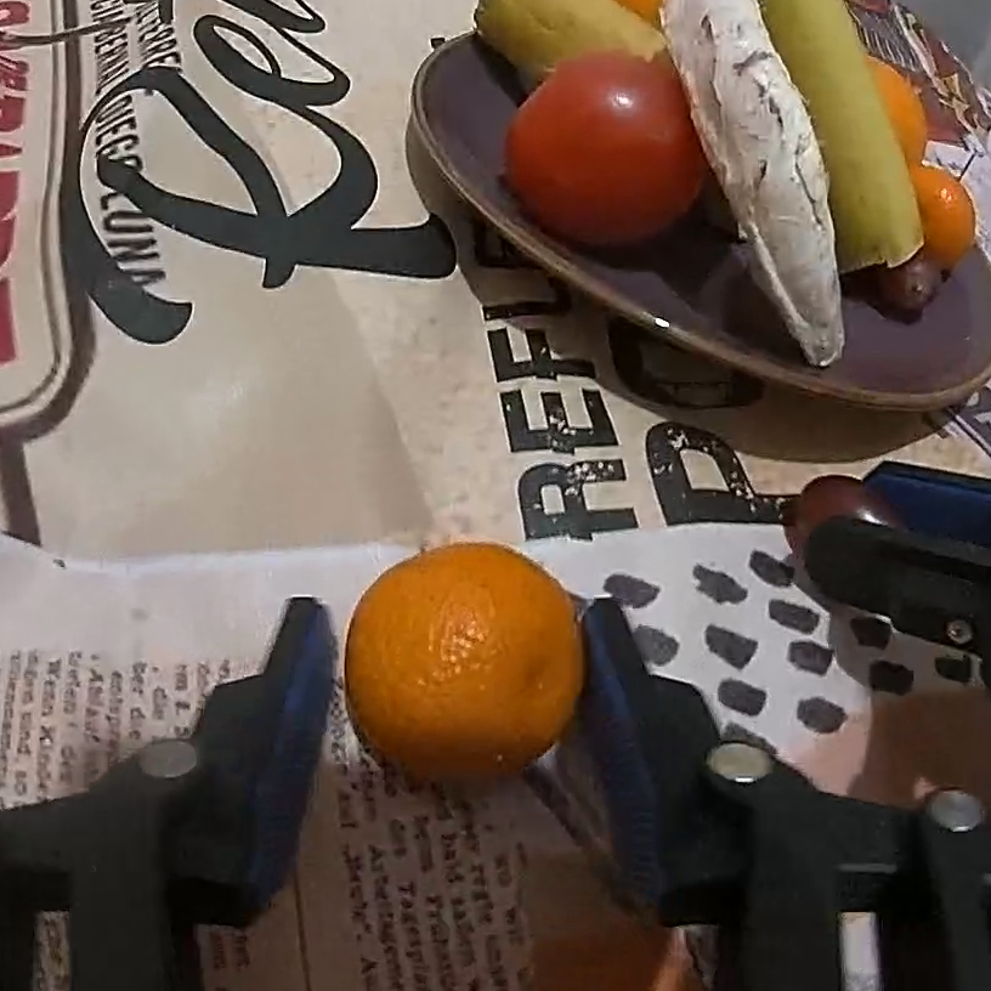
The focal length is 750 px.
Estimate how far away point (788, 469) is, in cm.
16.4
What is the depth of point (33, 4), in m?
0.24
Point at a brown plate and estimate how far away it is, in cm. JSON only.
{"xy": [690, 284], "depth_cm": 18.3}
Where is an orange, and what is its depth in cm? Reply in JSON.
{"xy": [460, 646], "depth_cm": 9.7}
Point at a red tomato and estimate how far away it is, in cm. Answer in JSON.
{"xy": [602, 153], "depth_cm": 15.7}
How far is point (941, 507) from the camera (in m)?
0.13
